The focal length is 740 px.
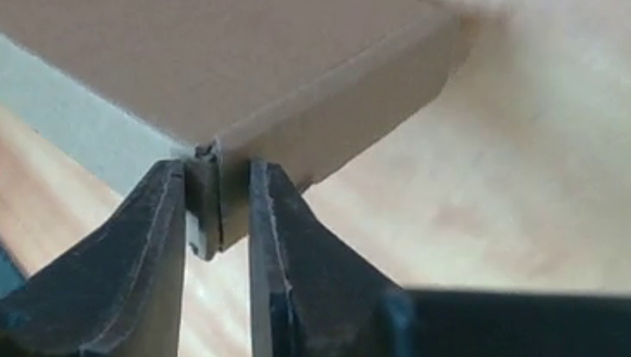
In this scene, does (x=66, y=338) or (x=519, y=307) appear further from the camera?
(x=66, y=338)

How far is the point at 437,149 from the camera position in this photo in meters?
0.216

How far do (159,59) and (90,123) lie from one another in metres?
0.021

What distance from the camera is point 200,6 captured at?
0.607 ft

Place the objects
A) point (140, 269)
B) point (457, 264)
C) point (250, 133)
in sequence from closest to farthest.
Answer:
point (140, 269)
point (250, 133)
point (457, 264)

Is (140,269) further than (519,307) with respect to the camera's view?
Yes

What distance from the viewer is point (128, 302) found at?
3.28 inches

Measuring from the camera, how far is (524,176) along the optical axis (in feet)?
0.668

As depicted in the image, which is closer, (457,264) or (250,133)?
(250,133)

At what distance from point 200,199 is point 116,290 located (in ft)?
0.179

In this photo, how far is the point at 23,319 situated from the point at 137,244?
0.029 meters

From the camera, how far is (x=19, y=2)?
18.6 cm

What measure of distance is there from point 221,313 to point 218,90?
0.464 ft

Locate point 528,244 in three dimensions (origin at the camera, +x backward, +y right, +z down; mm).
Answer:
(-207, 55, 16)

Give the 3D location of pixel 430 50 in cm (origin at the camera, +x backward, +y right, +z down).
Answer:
(-18.4, 2.7, -3.1)

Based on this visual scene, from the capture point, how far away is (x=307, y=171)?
0.160 meters

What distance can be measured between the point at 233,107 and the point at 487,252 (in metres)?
0.097

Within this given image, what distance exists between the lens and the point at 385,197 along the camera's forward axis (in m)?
0.229

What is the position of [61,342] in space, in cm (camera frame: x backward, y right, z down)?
(-6.7, -2.3, 1.5)

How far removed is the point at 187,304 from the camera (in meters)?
0.285

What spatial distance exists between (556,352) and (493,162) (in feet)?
0.580

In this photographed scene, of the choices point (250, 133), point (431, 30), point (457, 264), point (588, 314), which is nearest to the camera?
point (588, 314)

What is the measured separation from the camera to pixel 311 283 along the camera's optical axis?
8.8 cm
